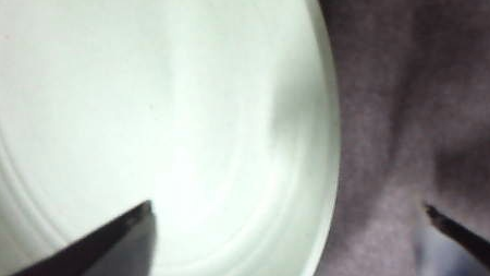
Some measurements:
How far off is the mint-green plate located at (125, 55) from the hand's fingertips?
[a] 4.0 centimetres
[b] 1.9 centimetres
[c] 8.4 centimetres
c
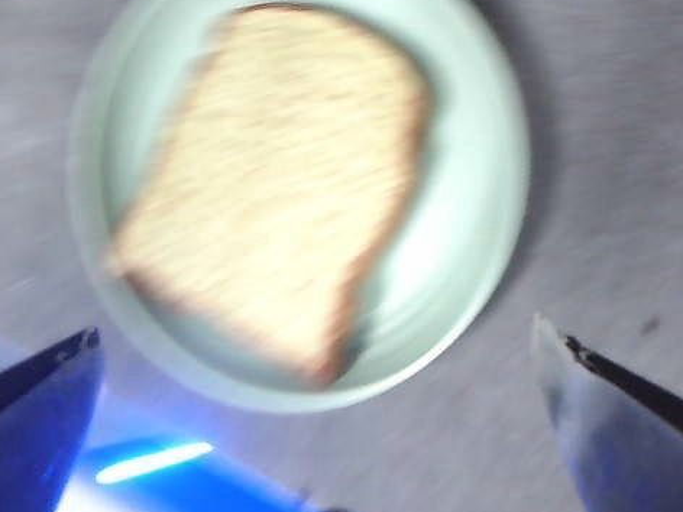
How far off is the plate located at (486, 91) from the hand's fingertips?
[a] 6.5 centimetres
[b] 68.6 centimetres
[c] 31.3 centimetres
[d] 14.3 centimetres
d
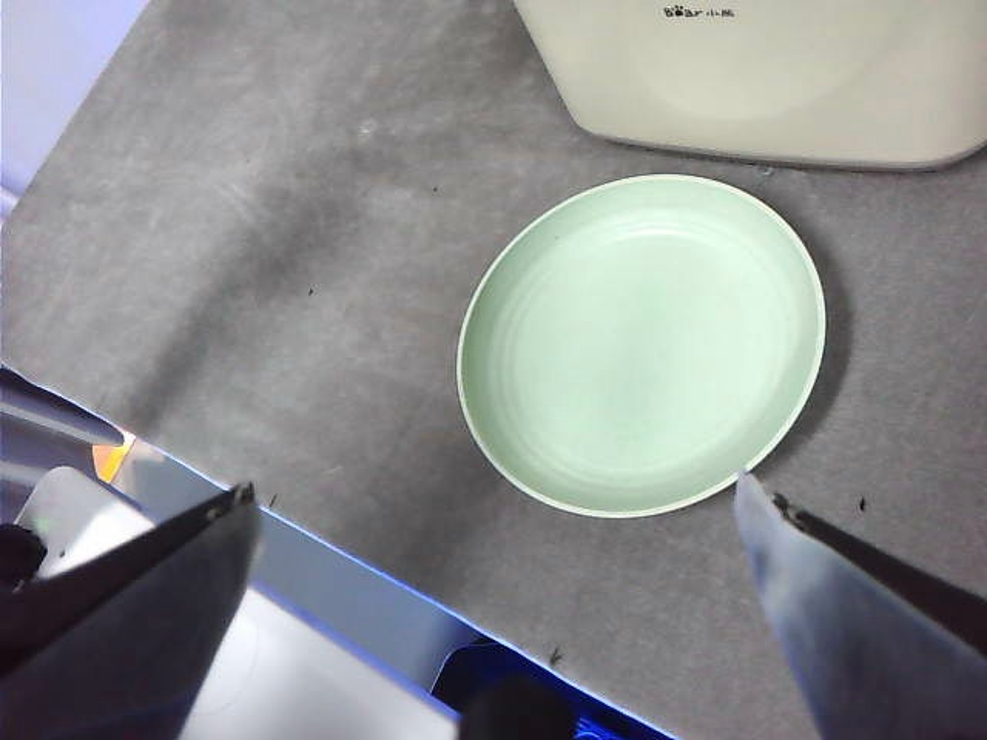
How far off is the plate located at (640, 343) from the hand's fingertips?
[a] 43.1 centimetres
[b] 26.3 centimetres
b
